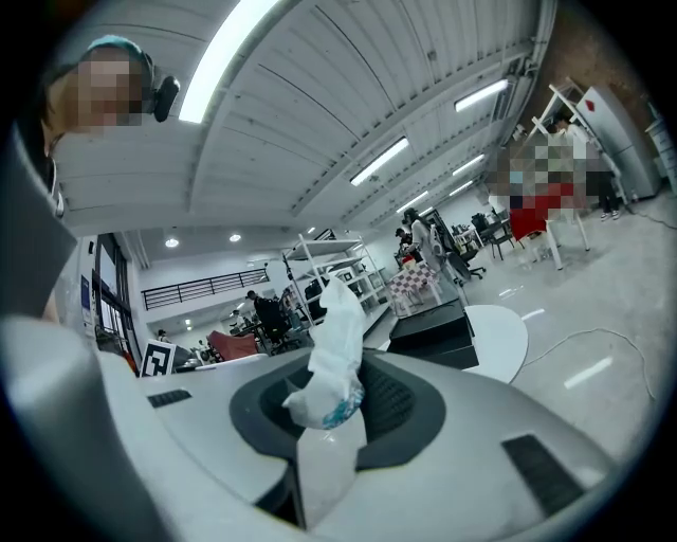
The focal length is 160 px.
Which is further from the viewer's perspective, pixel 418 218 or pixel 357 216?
pixel 357 216

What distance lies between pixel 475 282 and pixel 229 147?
14.297 feet

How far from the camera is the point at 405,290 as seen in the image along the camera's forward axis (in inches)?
91.50

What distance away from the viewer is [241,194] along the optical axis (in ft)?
7.62

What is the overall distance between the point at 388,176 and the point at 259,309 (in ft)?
14.95

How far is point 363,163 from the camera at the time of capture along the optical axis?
2.87 metres

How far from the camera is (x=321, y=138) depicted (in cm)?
197.5

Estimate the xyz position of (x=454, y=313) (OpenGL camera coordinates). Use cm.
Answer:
(36.4, -15.0, -41.8)

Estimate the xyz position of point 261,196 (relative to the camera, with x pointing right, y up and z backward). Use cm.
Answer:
(-136.0, 125.8, -261.2)

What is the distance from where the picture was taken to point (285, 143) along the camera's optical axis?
182.7 centimetres

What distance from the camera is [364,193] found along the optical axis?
13.567ft

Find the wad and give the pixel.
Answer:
(330, 373)

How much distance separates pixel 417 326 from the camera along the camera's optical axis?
0.49 m

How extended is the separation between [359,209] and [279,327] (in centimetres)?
395.0

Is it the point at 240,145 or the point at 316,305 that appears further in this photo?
the point at 316,305

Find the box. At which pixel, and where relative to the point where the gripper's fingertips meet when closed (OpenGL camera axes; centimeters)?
[427, 327], offset (29.1, -14.0, -33.3)

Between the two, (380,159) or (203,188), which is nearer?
(203,188)

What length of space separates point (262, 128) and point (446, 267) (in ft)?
9.82

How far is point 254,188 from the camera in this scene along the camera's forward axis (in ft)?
7.75
